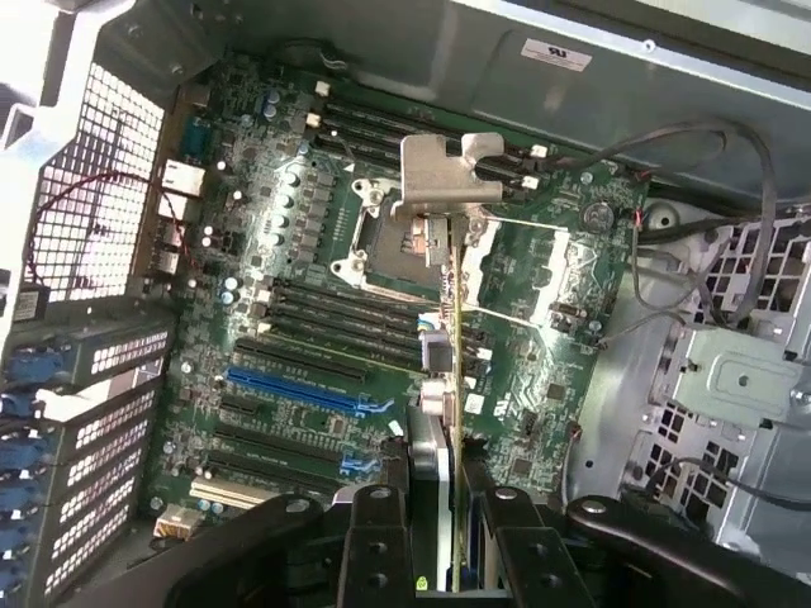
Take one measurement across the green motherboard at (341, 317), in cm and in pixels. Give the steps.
Real span ≈ 29.2 cm
Edge pixels: (172, 277), (590, 377)
Span in pixels = √((590 − 172)² + (377 − 277)²) = 430 px
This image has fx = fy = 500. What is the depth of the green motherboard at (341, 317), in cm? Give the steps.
Depth = focal length × real span / span in pixels = 500 × 29.2 / 430 = 34.0 cm
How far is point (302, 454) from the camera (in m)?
0.345
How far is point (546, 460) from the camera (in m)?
0.352
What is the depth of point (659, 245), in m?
0.358
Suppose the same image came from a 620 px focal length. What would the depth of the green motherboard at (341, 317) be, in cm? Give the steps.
Depth = focal length × real span / span in pixels = 620 × 29.2 / 430 = 42.1 cm
